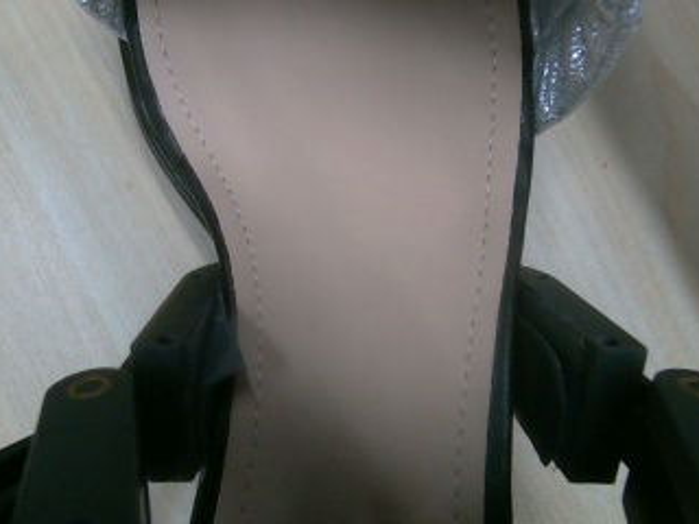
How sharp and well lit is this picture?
It is rather soft and grainy, with dim lighting and a darker shadow toward the bottom.
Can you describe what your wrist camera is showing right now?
A pinkish-beige item with dark edges, which looks like the sole of a shoe or sandal, fills the middle of the view between my two black gripper fingers. Shiny, crinkled clear or silvery material shows on both sides near the top. Behind it all is a pale surface with a light wood-like grain.
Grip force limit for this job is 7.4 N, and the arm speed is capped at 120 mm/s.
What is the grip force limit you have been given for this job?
The grip force limit is 7.4 N.
What's the 3D distance the spot at (x=652, y=420) to the sandal at (x=370, y=206)?
Approximately 51 millimetres.
Is the sandal at (x=370, y=206) less than 40 millimetres out from the lens?
No
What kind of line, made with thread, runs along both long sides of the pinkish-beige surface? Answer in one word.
Stitching
